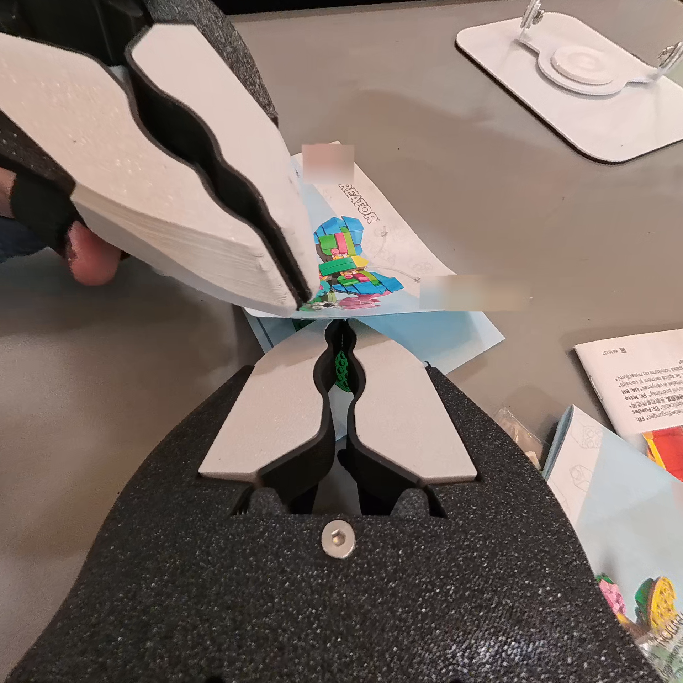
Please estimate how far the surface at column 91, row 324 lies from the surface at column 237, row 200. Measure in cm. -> approx. 13.9 cm
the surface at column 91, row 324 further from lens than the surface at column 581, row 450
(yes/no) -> yes
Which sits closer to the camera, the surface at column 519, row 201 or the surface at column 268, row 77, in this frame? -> the surface at column 519, row 201
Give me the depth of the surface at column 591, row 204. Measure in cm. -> approx. 21.9 cm
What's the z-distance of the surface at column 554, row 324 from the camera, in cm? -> approx. 17.7 cm
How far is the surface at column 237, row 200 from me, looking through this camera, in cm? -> approx. 8.6 cm
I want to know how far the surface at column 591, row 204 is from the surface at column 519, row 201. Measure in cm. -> approx. 5.6 cm
